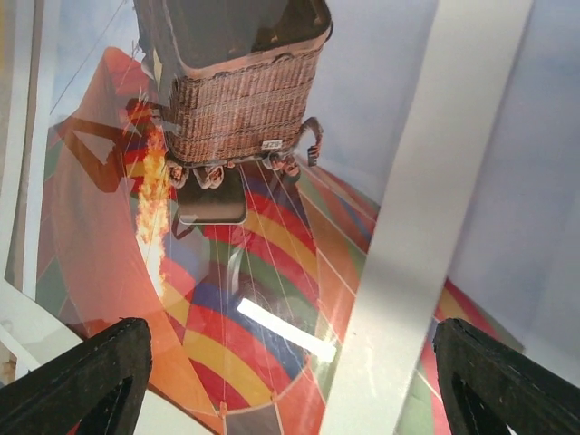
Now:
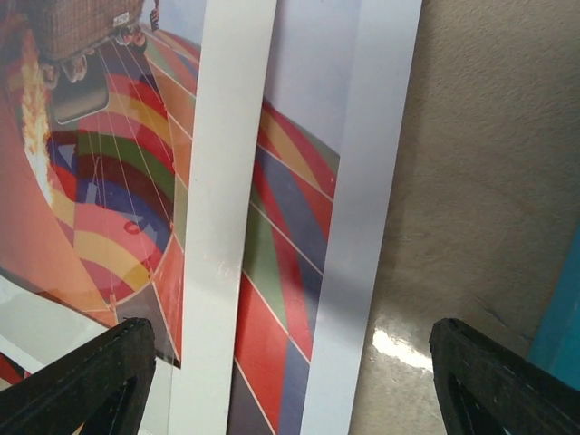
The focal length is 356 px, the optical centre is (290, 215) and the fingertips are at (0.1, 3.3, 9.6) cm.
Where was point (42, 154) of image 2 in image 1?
[156, 246]
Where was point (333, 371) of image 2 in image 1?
out of view
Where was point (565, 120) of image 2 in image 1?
out of view
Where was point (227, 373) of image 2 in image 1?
out of view
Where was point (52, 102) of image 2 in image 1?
[175, 200]
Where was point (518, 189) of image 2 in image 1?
out of view
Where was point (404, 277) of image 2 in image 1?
out of view
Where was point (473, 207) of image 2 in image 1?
out of view
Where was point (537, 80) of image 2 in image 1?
out of view
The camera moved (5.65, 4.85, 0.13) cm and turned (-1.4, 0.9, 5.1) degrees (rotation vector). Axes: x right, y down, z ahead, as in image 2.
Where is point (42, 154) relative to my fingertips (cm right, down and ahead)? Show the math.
Match in image 1: (156, 246)
Lens distortion: small
Corrected for the turn = (156, 246) rotated by (1.4, -0.9, -5.1) degrees = (153, 249)
Shift in x = 153 - 42 = 111 px
Pixels from centre = 153 - 290 = -137 px
Depth = (focal length × move right - pixels from centre × move ahead) / shift = (356 × 5.65 - (-137) × 0.13) / 111 = (2011.4 - (-17.81)) / 111 = 2029.21 / 111 = 18.3 cm
Right of the camera ≈ -12.9 cm
Down from the camera ≈ -3.2 cm
From the fingertips = (right, down, depth) - fingertips = (-12.9, -3.2, 18.3) - (0.1, 3.3, 9.6) = (-13.0, -6.5, 8.7) cm
Between the fingers? no
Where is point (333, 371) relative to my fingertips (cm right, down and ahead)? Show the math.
Match in image 1: out of view, so can't triangulate
Estimated depth ≈ 11.5 cm
Right of the camera = (x - centre x) × depth / focal length = (333 - 290) × 11.5 / 356 = 1.4 cm
Down from the camera = (y - centre y) × depth / focal length = (371 - 215) × 11.5 / 356 = 5.0 cm
From the fingertips = (right, down, depth) - fingertips = (1.4, 5.0, 11.5) - (0.1, 3.3, 9.6) = (1.3, 1.7, 1.9) cm
Between the fingers? no
